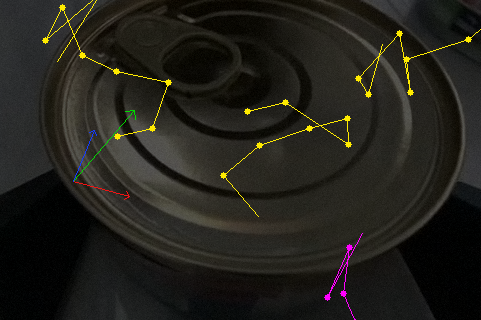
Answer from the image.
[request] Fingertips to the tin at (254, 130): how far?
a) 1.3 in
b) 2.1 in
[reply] a) 1.3 in
